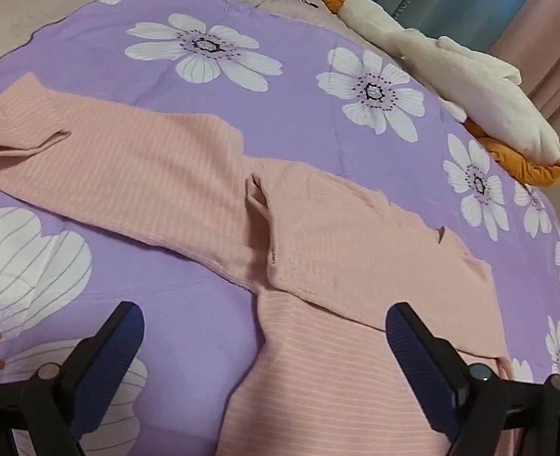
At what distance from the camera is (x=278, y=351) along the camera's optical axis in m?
0.188

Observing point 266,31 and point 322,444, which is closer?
point 322,444

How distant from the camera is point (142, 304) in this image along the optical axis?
0.555 feet

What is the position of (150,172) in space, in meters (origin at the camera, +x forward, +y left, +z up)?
(0.223, 0.098, 0.042)

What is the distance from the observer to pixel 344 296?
240 mm

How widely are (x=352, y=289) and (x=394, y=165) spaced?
0.274m

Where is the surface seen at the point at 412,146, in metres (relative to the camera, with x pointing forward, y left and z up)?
(0.514, -0.236, 0.143)

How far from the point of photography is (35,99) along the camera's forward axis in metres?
0.186

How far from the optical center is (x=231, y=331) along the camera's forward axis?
187 mm

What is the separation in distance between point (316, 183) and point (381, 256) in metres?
0.096

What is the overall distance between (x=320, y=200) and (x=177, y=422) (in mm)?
226

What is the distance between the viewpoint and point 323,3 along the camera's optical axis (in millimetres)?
807

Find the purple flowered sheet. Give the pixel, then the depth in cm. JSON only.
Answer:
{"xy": [165, 26], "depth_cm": 39.0}

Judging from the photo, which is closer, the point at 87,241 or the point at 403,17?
the point at 87,241

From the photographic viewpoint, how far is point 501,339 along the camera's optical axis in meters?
0.316

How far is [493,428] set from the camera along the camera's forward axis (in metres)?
0.047

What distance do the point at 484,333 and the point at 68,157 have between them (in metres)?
0.455

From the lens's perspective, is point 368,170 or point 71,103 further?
point 368,170
